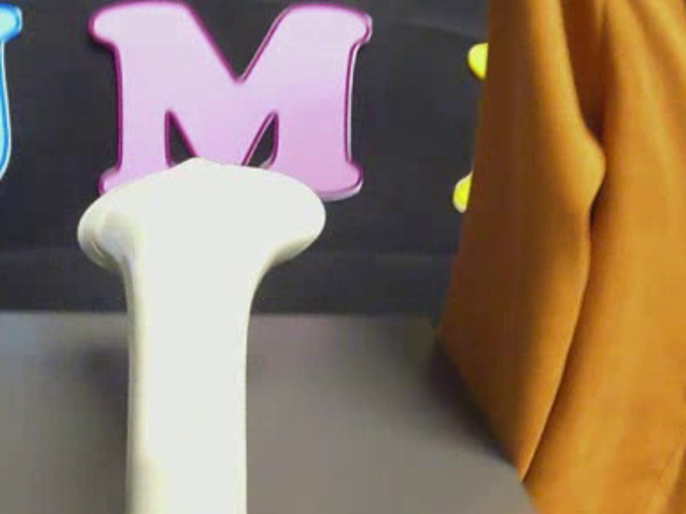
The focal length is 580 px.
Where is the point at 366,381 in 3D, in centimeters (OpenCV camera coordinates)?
(1.6, 8.8, 35.7)

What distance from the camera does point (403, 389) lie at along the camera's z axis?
0.355 metres

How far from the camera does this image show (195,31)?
69.0 cm

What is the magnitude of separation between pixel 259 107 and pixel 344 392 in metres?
0.543

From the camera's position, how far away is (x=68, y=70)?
646 millimetres

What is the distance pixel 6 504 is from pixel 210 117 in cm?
63.8

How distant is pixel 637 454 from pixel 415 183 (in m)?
0.629

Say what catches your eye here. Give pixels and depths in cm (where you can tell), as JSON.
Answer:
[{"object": "soft shirt", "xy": [674, 241], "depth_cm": 29.2}, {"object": "garment steamer", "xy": [190, 419]}]

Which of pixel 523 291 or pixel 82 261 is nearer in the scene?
pixel 523 291

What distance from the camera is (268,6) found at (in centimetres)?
71.0

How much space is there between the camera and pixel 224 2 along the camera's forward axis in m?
0.688

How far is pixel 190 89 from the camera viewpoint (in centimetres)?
72.0

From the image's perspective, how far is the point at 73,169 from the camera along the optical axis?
2.301 ft

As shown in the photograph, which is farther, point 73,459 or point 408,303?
point 408,303

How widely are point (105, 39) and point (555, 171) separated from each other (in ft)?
1.997

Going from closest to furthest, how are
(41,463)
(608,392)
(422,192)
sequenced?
(41,463), (608,392), (422,192)

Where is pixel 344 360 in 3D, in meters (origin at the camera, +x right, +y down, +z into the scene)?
(0.002, 0.077, 0.376)

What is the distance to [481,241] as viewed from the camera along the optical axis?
0.348 m
